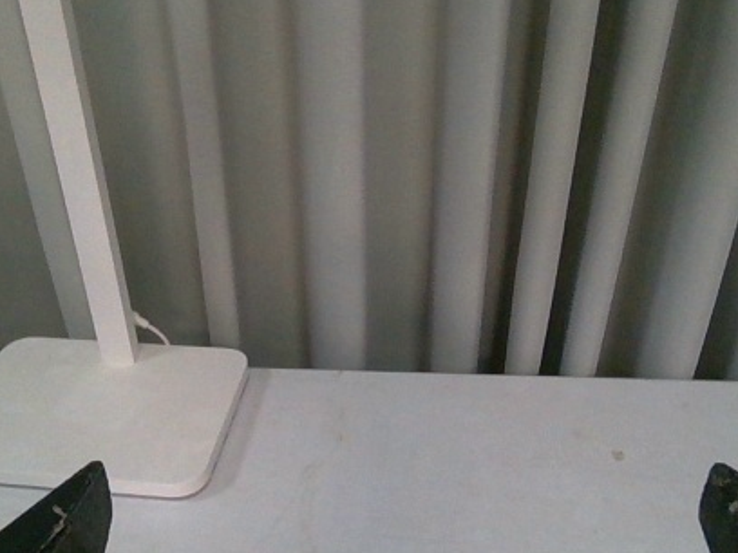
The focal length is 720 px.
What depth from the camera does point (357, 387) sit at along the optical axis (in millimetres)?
572

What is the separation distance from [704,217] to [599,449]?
184mm

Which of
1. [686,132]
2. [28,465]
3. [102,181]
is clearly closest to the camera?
[28,465]

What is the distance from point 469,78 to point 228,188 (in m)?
0.206

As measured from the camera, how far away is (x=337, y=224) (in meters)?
0.574

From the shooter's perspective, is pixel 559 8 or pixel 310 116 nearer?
pixel 559 8

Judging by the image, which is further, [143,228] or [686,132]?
[143,228]

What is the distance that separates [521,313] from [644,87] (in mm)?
194

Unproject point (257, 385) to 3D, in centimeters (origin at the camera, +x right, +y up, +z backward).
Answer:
(-9.0, -8.8, -57.2)

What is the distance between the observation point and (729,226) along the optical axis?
53.5cm

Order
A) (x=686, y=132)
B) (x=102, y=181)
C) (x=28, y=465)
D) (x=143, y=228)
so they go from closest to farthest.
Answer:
(x=28, y=465) → (x=102, y=181) → (x=686, y=132) → (x=143, y=228)

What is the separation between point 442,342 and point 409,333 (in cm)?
3.5

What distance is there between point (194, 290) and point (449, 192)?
0.245 metres

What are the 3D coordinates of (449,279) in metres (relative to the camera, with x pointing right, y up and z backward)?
(0.065, -0.003, -0.591)

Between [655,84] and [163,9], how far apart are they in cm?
34.9

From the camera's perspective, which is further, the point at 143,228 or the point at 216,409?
the point at 143,228

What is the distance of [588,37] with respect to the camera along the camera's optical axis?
0.483 metres

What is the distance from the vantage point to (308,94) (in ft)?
1.762

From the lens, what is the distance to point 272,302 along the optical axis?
25.16 inches

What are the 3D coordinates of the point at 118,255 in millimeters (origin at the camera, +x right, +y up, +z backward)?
(-185, 15, -524)

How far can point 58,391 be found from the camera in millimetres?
528

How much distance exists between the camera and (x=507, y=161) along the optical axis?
0.563 metres

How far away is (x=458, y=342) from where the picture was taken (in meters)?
0.617
